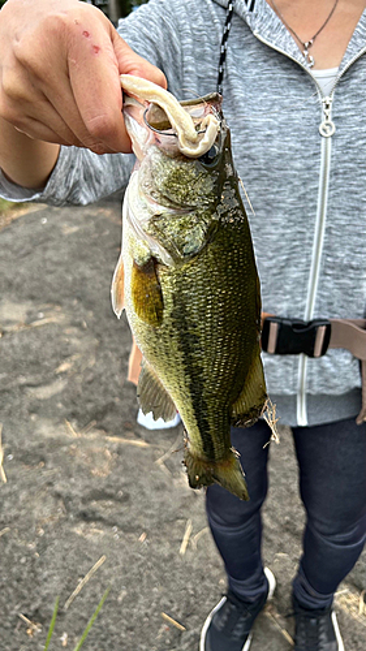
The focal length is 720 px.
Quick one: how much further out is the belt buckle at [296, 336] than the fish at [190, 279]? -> 8.1 inches.
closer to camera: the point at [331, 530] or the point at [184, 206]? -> The point at [184, 206] is nearer.
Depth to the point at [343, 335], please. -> Estimated at 29.3 inches.
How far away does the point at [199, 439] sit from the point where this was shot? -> Somewhere near 24.1 inches.
